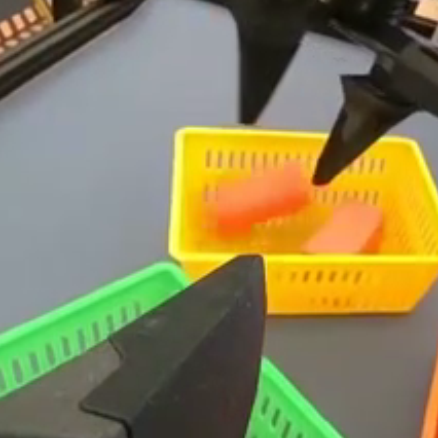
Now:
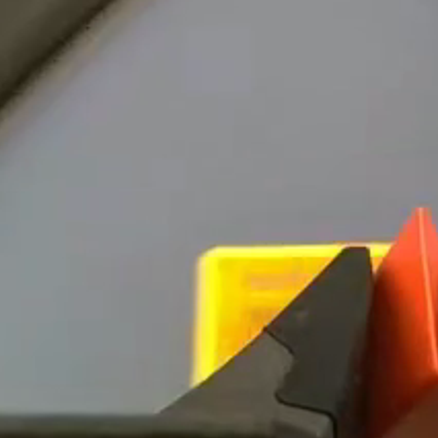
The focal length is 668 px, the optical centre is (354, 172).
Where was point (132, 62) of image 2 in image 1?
[103, 71]
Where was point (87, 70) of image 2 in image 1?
[69, 74]
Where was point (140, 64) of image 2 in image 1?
[109, 72]
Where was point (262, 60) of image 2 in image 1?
[198, 74]
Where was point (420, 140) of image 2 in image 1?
[313, 120]
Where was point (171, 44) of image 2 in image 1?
[131, 62]
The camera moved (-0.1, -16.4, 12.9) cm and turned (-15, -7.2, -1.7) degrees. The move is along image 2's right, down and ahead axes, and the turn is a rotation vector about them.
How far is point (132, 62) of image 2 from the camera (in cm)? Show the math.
Same point in image 1: (103, 71)
Lens distortion: small
Corrected for the turn = (103, 71) rotated by (15, 7.2, 1.7) degrees = (186, -119)
Disparity in y = -119 - 62 = -181 px
Pixels from centre = -119 - 172 = -291 px
Depth = (focal length × move down - pixels from centre × move ahead) / disparity = (668 × (-16.4) - (-291) × 12.9) / (-181) = (-10955.2 - (-3753.9)) / (-181) = -7201.3 / (-181) = 39.8 cm
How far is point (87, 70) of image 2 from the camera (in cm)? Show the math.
Same point in image 1: (69, 74)
Lens distortion: small
Corrected for the turn = (69, 74) rotated by (15, 7.2, 1.7) degrees = (152, -115)
Disparity in y = -115 - 70 = -185 px
Pixels from centre = -115 - 172 = -287 px
Depth = (focal length × move down - pixels from centre × move ahead) / disparity = (668 × (-16.4) - (-287) × 12.9) / (-185) = (-10955.2 - (-3702.3)) / (-185) = -7252.9 / (-185) = 39.2 cm
